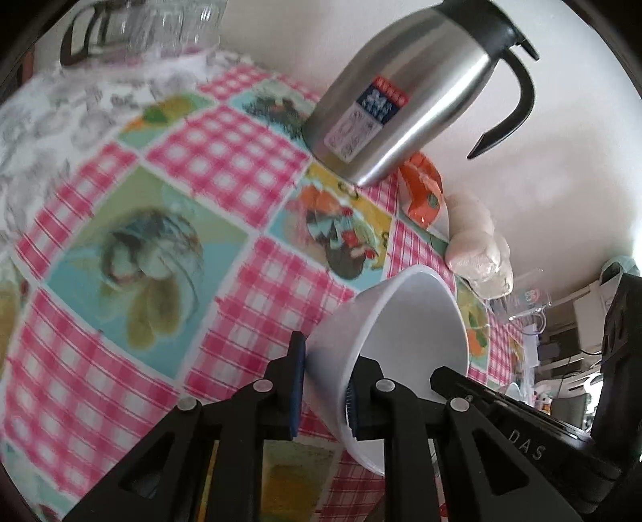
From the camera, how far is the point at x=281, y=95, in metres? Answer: 0.265 m
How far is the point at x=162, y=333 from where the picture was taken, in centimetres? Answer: 12.2 cm
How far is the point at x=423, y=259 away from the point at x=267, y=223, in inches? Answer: 7.5 in
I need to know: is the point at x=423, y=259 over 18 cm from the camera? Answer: yes
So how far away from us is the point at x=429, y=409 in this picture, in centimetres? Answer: 6.8 cm
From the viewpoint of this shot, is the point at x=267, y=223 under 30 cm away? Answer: yes
